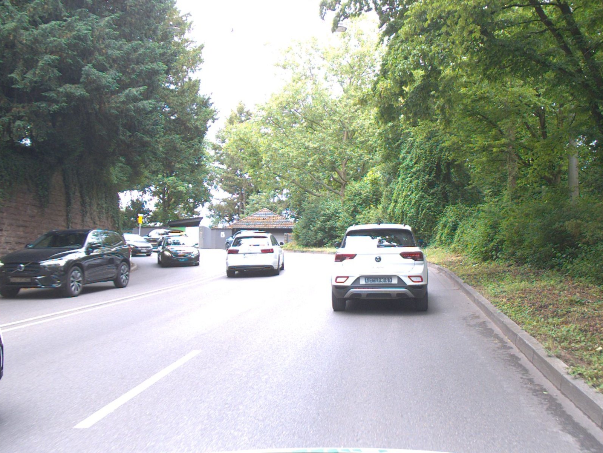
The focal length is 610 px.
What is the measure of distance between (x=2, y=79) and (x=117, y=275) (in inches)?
239

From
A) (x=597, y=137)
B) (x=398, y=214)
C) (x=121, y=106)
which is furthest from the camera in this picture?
(x=398, y=214)

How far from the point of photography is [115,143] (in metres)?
22.7

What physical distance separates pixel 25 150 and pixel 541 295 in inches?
691

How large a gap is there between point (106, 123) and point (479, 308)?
43.7ft

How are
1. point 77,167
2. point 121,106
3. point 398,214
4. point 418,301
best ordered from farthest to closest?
1. point 398,214
2. point 77,167
3. point 121,106
4. point 418,301

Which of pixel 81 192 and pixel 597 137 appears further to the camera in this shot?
pixel 81 192

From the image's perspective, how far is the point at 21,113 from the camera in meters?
16.7

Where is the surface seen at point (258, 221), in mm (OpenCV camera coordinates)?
(-4184, -457, 59434)

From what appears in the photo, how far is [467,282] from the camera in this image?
14576mm

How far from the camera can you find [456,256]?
24.0 m

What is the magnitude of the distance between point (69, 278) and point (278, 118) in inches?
1149

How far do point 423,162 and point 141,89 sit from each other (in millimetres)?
14838

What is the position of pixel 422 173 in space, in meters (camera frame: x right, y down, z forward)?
(5.91, -2.48, 29.69)

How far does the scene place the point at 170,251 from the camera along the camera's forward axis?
3021 cm

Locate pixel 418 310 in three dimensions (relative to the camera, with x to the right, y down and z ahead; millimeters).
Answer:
(2075, 1409, 10769)

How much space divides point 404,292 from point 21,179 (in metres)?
14.1

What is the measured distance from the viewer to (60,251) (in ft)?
50.8

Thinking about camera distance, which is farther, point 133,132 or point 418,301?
point 133,132

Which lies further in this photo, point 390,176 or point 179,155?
point 390,176

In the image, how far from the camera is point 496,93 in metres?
19.6

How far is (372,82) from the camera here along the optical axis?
51.1ft

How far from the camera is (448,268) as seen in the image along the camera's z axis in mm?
18923
